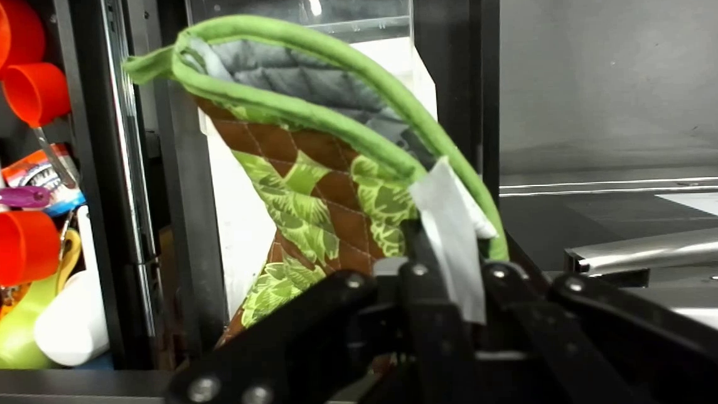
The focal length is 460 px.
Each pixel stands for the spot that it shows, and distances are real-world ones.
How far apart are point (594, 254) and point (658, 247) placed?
44mm

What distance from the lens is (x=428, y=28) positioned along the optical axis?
16.25 inches

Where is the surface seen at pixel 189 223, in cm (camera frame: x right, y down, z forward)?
(-15.0, 1.9, 40.3)

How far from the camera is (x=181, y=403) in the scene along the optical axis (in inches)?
3.08

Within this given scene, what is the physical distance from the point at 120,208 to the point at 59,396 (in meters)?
0.166

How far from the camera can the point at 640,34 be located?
1058 mm

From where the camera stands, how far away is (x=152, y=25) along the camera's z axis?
1.224 feet

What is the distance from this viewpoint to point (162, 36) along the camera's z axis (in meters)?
0.376

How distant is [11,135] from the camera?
0.474 m

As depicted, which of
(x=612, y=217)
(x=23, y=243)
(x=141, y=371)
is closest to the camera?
(x=141, y=371)

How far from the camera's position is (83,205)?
0.465m

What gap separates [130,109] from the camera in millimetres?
443

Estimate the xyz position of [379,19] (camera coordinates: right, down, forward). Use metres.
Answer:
(0.018, -0.163, 0.414)

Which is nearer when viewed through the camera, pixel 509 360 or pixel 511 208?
pixel 509 360

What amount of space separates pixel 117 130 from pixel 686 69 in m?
1.184

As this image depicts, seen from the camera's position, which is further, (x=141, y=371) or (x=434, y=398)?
(x=141, y=371)

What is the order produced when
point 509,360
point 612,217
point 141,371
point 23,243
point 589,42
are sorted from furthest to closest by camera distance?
point 589,42, point 612,217, point 23,243, point 141,371, point 509,360

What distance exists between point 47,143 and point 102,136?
0.243 feet

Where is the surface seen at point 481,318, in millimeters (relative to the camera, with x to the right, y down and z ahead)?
(34, 33, 129)

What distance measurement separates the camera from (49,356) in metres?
0.438

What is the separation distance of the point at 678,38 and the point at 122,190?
1184 millimetres

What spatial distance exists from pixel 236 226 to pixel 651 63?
1.057m

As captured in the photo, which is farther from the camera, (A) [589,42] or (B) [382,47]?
(A) [589,42]
